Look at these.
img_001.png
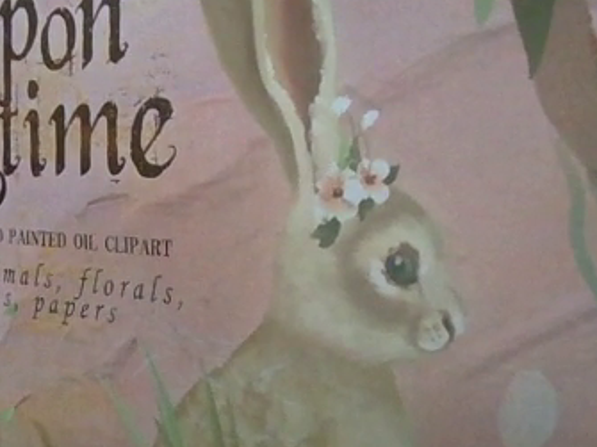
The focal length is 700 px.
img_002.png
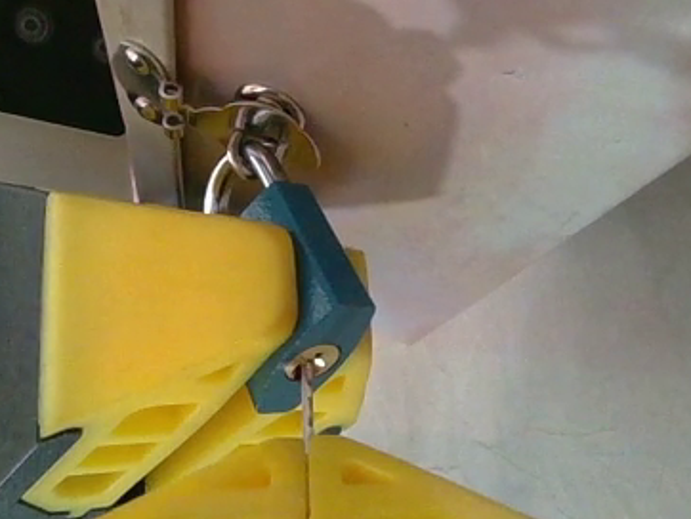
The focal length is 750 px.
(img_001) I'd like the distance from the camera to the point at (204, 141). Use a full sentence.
The range from the camera to the point at (204, 141) is 9.1 centimetres.
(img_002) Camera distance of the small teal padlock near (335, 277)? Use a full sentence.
The small teal padlock near (335, 277) lies at roughly 10.0 centimetres from the camera.
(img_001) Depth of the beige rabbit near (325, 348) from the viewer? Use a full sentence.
From the lens, the beige rabbit near (325, 348) is about 8.1 centimetres away.
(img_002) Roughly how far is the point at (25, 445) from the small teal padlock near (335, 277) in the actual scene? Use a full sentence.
The direct distance between the point at (25, 445) and the small teal padlock near (335, 277) works out to 4.7 centimetres.
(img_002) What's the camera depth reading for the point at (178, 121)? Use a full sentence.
The scene depth at the point at (178, 121) is 12.3 centimetres.
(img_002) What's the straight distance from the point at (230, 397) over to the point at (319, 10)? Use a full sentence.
The point at (230, 397) and the point at (319, 10) are 5.9 centimetres apart.
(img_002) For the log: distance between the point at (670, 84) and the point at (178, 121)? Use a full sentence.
The segment joining the point at (670, 84) and the point at (178, 121) has a length of 7.8 centimetres.
